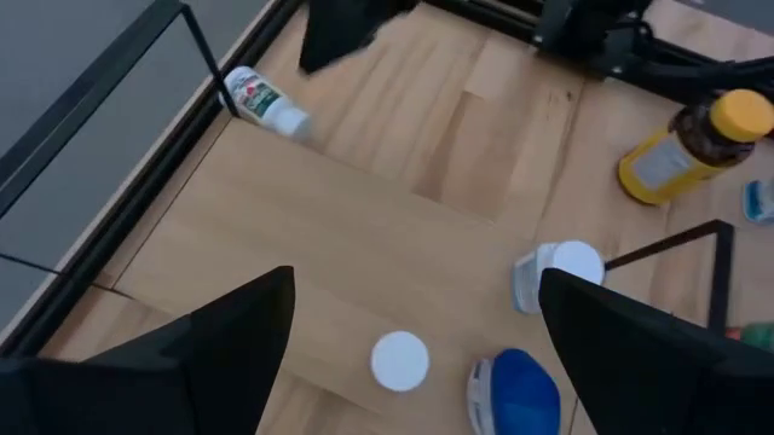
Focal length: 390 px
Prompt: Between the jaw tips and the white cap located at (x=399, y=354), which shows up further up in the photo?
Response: The jaw tips

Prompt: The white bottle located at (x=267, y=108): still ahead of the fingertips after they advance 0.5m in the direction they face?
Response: Nope

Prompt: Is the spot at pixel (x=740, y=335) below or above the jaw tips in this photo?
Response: Below

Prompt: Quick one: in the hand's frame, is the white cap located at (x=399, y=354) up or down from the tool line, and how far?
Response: 0.116m down

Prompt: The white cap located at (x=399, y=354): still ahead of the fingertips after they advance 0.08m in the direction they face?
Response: Yep

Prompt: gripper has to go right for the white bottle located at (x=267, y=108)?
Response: Nope

